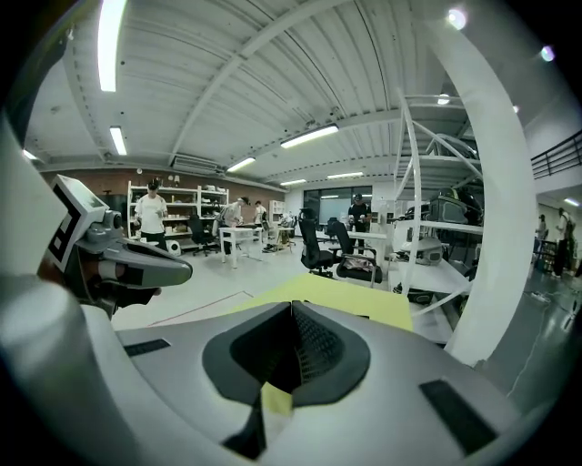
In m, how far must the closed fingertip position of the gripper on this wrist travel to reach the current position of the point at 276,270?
2.62

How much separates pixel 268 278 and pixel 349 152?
3.80 metres

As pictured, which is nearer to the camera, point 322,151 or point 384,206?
point 322,151

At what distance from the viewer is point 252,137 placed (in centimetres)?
276.6

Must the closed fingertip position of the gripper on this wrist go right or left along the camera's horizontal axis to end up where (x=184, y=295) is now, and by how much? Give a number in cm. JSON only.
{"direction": "left", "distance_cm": 146.3}

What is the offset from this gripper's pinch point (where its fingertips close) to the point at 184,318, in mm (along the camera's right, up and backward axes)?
(-1135, -834, -994)

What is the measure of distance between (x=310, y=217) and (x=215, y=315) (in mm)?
1639

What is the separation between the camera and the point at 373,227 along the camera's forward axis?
484.4cm

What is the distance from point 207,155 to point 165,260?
456.6cm

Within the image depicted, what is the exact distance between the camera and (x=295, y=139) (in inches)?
90.92

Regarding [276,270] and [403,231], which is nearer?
[276,270]

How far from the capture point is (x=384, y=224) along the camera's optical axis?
4.57 meters

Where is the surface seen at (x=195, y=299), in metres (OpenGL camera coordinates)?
(-1.235, -0.844, -1.463)

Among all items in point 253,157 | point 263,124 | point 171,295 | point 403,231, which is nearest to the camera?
point 171,295

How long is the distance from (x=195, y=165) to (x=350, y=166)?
184.89 inches

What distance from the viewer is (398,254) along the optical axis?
121.3 cm

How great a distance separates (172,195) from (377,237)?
5.36 meters

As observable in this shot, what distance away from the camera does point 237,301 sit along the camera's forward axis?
60.79 inches

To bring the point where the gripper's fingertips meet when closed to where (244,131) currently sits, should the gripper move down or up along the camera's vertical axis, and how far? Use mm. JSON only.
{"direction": "up", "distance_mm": 2278}

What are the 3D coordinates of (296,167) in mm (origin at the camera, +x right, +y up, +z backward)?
(141, 2420, -4663)

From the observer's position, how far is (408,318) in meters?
0.38

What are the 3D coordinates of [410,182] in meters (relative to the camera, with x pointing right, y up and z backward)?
(1.210, 0.529, -1.102)

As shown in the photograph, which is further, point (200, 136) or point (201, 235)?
point (201, 235)

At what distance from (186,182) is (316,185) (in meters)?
4.64

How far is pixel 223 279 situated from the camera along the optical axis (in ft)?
6.84

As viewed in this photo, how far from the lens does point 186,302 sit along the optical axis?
54.03 inches

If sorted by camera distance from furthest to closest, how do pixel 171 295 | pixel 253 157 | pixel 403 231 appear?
pixel 403 231 > pixel 253 157 > pixel 171 295
